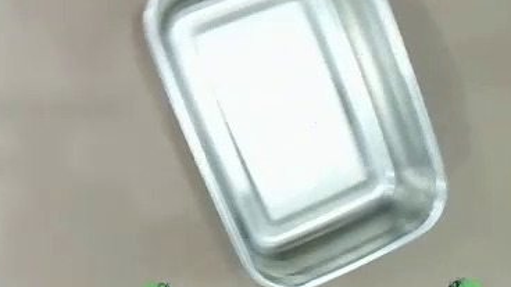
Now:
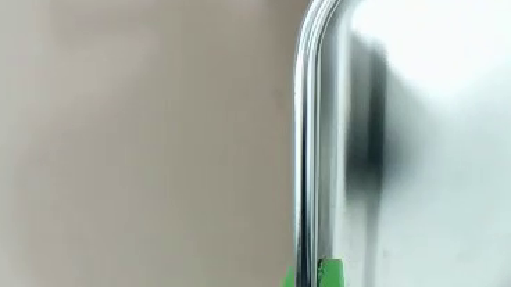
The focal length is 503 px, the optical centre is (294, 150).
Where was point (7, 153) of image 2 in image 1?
out of view
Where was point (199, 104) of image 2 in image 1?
[98, 97]
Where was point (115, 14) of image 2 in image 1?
[48, 59]
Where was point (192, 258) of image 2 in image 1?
[110, 193]
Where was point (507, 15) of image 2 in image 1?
[240, 11]
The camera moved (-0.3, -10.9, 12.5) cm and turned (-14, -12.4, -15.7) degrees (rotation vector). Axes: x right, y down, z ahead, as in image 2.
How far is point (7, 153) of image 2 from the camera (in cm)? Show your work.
Same point in image 1: out of view, so can't triangulate
Depth by eye ≈ 16.7 cm
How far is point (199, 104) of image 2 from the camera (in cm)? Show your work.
Same point in image 1: (98, 97)
Lens distortion: too large to triangulate
Depth by eye ≈ 15.9 cm
